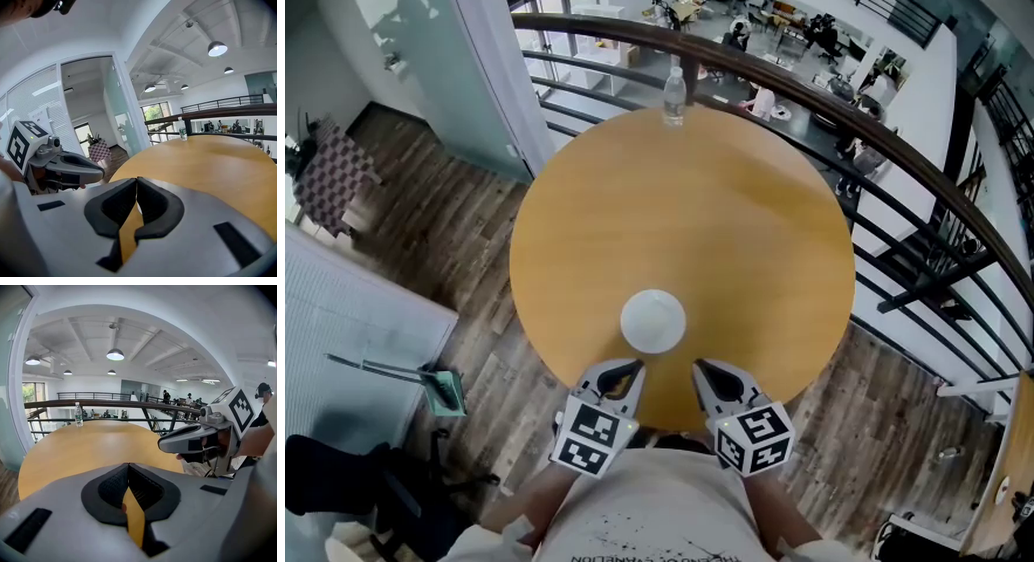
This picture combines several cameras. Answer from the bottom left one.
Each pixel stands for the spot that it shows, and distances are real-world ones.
The direct distance between the point at 88,365 and the point at 190,411 works out to 702.7 centimeters.
The direct distance between the bottle at 79,415 and the point at 65,438 works out to 24.8 centimeters.
The direct distance between the point at 94,453 and the point at 151,446 works out to 37.1 centimeters.
The direct distance between the point at 153,457 and the point at 93,415 works out to 635.5 centimeters.
